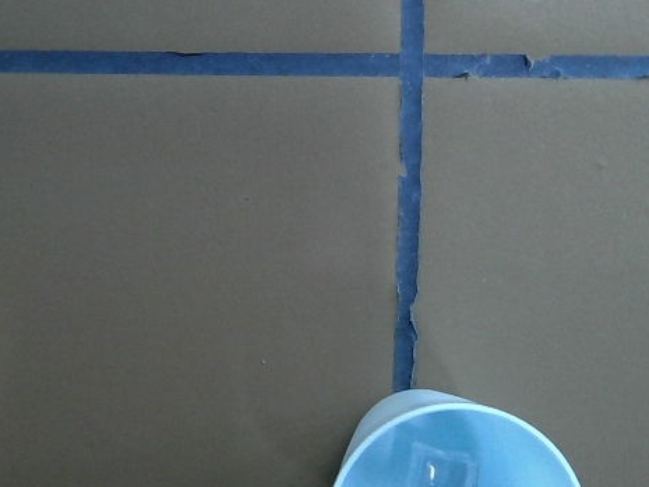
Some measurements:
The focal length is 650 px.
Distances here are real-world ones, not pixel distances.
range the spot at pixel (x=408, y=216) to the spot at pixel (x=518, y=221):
46 mm
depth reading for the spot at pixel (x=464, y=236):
271 mm
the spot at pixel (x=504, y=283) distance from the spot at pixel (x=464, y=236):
26 mm
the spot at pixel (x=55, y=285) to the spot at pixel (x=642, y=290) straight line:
247 mm
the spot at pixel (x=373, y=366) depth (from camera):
269 mm
